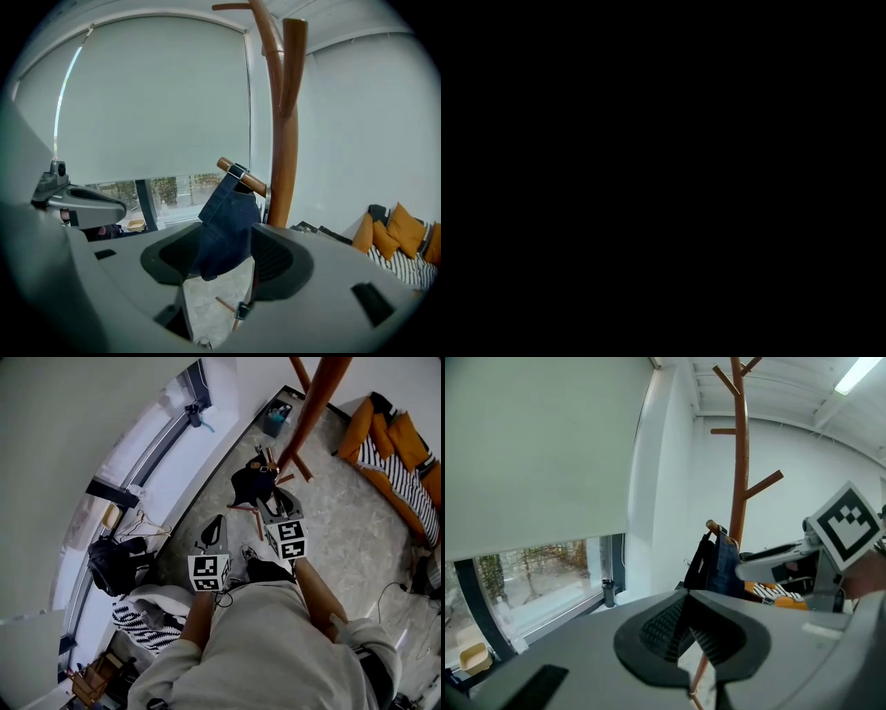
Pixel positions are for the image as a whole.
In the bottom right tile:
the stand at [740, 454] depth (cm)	22.7
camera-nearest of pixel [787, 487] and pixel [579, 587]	pixel [579, 587]
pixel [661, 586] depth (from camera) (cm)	117.0
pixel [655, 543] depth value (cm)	98.8
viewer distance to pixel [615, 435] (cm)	68.1
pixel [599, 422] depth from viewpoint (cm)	54.8
